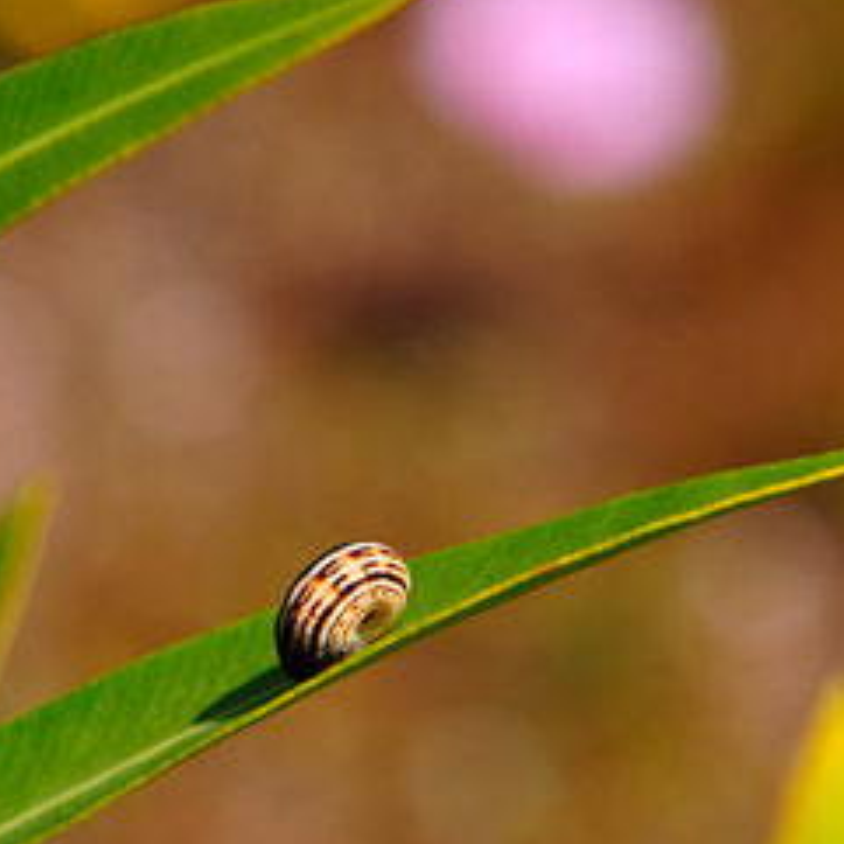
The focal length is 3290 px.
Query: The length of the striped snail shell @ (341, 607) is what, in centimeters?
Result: 1.1 centimeters.
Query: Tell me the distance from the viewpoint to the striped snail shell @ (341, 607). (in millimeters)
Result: 235 millimeters.
